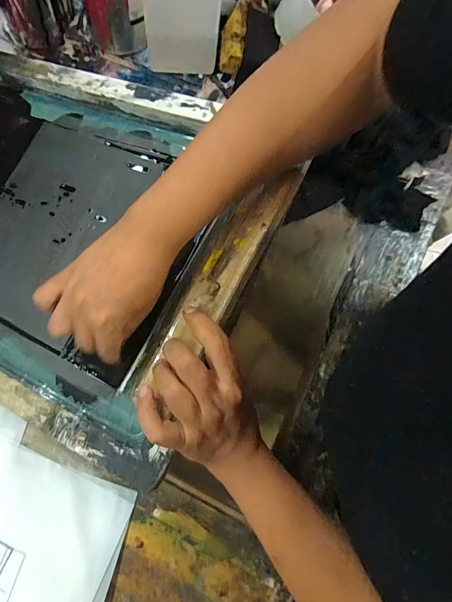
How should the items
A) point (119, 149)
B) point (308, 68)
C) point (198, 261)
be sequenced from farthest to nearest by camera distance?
point (119, 149)
point (198, 261)
point (308, 68)

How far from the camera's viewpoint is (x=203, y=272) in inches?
13.59

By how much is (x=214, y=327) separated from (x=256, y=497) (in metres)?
0.16

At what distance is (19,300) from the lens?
0.37 metres

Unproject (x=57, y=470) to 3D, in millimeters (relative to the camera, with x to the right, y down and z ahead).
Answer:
(-205, 203, 378)

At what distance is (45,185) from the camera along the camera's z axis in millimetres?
417

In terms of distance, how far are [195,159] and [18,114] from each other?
0.35 meters

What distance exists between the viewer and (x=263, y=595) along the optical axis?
0.39m

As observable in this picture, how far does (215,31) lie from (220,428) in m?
0.47

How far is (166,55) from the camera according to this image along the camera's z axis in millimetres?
475

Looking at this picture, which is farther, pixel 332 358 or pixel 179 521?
pixel 332 358

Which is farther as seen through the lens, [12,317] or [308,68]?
[12,317]

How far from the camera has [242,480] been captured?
1.034 ft

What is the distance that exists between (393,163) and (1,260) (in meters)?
0.51

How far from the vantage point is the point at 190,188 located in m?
0.29

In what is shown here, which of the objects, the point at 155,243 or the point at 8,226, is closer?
the point at 155,243

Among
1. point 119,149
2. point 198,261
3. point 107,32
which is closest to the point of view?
point 198,261

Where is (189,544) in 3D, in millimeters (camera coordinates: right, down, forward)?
(-46, 278, 387)

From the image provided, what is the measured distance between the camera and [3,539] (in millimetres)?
342

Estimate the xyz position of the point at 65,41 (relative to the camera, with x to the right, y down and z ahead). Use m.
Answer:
(-0.255, -0.409, 0.507)

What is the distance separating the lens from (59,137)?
1.446 feet

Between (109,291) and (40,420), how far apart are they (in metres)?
0.15

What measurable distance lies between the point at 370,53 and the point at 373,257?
10.71 inches
